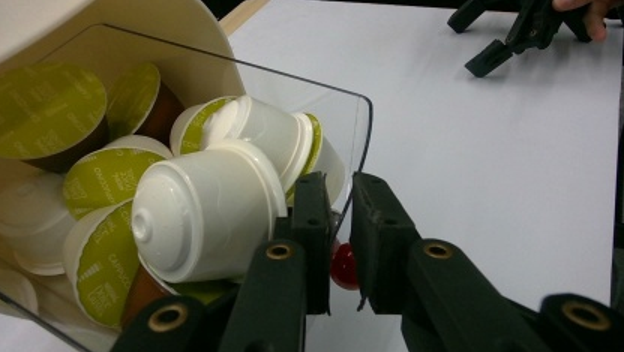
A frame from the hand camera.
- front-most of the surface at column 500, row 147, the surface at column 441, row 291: surface at column 441, row 291
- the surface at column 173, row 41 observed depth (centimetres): 16.2
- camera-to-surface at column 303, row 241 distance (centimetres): 7.6
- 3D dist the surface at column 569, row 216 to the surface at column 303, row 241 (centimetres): 26.0
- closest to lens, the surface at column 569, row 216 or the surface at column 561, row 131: surface at column 569, row 216
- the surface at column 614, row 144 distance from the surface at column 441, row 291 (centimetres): 32.4
